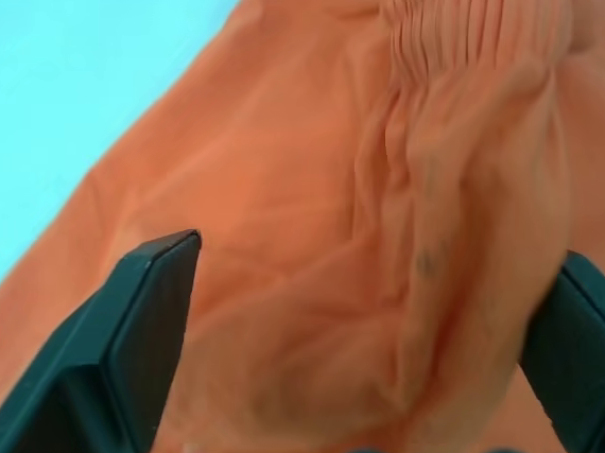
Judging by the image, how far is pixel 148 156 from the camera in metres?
0.17

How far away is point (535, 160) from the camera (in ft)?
0.25

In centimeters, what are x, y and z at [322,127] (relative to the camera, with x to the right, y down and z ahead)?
(0.7, -3.5, 14.8)

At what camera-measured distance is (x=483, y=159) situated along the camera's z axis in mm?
77

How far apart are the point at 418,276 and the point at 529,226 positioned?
0.071ft

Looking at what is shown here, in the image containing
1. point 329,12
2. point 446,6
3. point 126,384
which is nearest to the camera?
point 126,384

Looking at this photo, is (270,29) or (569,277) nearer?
(569,277)

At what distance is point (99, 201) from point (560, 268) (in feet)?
0.52

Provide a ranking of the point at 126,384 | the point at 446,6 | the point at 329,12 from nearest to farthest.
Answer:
1. the point at 126,384
2. the point at 446,6
3. the point at 329,12

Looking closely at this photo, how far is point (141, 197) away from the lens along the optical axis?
6.30 inches

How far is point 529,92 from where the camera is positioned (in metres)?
0.08

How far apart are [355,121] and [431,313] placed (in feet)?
0.26

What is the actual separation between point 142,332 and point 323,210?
74 millimetres

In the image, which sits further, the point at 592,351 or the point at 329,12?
the point at 329,12

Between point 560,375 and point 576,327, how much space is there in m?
0.01

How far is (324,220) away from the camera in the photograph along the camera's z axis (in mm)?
131

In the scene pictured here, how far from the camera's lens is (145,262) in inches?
3.08

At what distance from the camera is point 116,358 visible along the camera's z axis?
0.06 metres

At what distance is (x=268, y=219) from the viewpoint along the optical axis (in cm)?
13.5

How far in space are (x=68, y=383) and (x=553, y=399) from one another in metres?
0.08

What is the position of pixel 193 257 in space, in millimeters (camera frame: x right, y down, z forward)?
(-25, 7, 99)

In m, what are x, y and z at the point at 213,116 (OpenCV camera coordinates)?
(-0.035, -0.044, 0.166)

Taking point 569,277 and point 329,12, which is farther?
point 329,12
